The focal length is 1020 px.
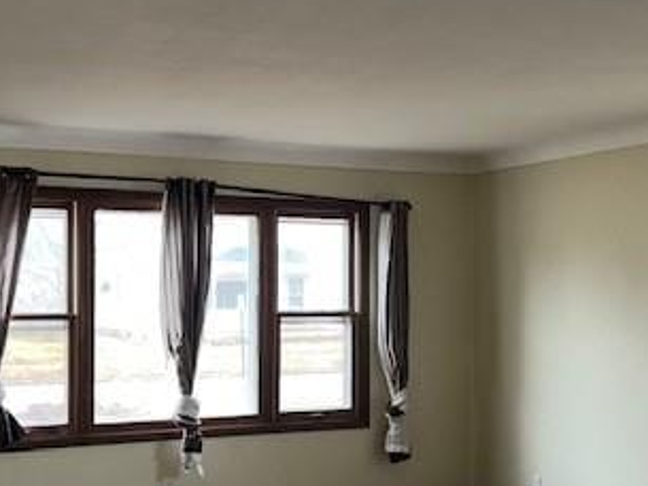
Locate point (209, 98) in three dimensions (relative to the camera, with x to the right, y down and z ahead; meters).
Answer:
(-0.52, -0.66, 4.70)

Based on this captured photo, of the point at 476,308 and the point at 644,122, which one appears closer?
the point at 644,122

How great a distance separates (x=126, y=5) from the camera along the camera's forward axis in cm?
313

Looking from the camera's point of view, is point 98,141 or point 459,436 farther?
point 459,436

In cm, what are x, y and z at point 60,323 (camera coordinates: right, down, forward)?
(-150, 46, 584)

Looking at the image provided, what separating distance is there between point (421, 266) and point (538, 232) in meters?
0.89

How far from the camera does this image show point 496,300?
6709 mm

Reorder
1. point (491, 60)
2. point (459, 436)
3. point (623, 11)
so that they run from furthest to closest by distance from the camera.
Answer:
point (459, 436) → point (491, 60) → point (623, 11)

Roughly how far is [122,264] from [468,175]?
8.00 feet

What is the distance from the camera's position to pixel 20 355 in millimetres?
5759

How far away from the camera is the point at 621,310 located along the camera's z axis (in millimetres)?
5548

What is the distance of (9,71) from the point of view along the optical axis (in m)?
4.13

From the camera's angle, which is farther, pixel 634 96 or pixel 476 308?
pixel 476 308

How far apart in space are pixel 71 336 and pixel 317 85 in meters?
2.38

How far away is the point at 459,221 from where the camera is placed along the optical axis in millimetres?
6937

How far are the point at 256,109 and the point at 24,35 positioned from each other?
161 cm

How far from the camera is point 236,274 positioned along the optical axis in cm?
634

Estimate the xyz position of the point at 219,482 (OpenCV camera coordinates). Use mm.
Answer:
(-636, 1470, 6190)

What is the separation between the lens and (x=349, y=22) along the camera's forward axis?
3319 millimetres

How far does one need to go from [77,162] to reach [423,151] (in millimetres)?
2172

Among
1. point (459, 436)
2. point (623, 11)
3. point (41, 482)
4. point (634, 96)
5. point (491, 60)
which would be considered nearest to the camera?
point (623, 11)

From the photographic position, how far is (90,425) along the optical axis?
588 cm

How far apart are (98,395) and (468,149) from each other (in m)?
2.72
